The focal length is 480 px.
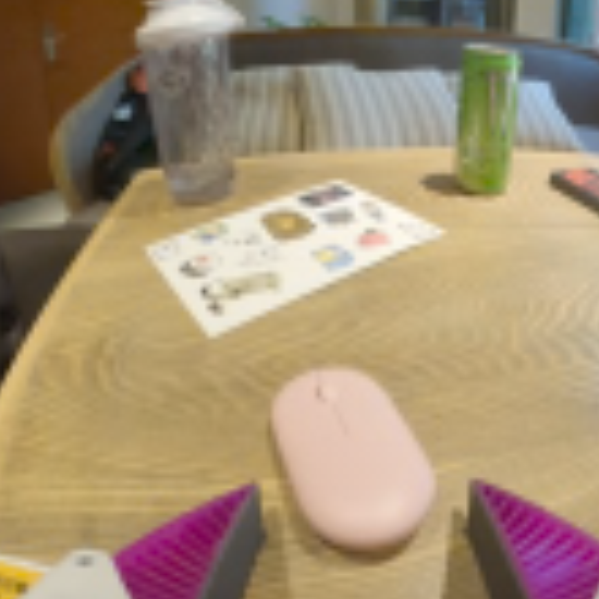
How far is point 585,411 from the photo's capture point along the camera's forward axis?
0.726 ft

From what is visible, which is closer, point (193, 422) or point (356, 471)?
point (356, 471)

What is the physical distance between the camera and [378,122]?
1121 millimetres

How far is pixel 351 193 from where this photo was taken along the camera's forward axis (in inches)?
18.34

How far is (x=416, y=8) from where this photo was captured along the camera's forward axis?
2.14 m

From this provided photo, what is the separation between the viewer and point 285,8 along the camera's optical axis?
2.39 metres

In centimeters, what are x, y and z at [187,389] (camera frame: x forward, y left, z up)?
(26.8, 6.5, -5.1)

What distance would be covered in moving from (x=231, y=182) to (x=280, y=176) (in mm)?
62

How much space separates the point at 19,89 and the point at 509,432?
10.878 feet

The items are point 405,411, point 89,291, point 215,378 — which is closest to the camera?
point 405,411

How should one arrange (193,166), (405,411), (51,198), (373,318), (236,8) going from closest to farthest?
(405,411), (373,318), (193,166), (236,8), (51,198)

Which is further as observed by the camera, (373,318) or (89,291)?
(89,291)

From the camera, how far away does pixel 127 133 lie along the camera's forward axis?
3.765 ft

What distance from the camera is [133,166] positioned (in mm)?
1096

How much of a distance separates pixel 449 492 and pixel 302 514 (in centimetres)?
6.8

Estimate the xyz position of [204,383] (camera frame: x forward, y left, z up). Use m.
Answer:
(0.270, 0.056, -0.048)

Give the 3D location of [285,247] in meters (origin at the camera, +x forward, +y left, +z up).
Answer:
(0.387, 0.012, 0.042)

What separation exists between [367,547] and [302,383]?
9.3 centimetres

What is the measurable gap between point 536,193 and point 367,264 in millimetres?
233

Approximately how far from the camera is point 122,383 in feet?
0.91

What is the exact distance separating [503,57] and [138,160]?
0.95 m

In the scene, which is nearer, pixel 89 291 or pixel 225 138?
pixel 89 291

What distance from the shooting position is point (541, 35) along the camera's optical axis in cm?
196.3
